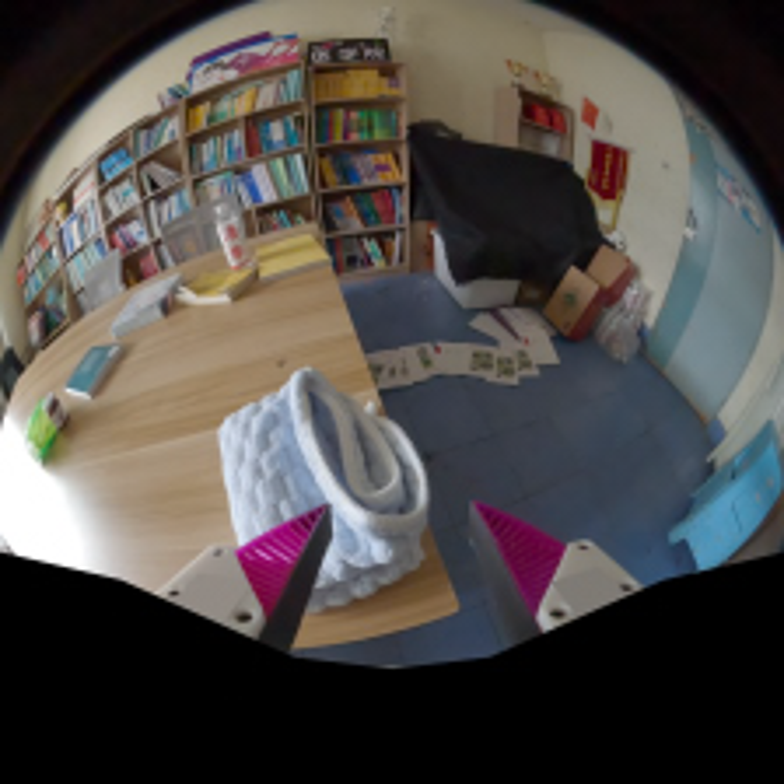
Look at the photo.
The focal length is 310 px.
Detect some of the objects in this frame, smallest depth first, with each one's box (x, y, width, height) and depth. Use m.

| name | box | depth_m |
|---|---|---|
| light blue folded towel | [217, 368, 213, 244] | 0.254 |
| clear plastic bottle | [217, 203, 35, 67] | 0.618 |
| yellow book | [175, 266, 81, 38] | 0.648 |
| yellow book | [256, 234, 76, 46] | 0.740 |
| cardboard box | [584, 245, 50, 63] | 1.454 |
| clear plastic bag | [595, 280, 56, 84] | 1.465 |
| cardboard box | [542, 266, 64, 74] | 1.521 |
| yellow book | [318, 158, 22, 31] | 1.552 |
| black cloth cover | [410, 122, 196, 165] | 1.564 |

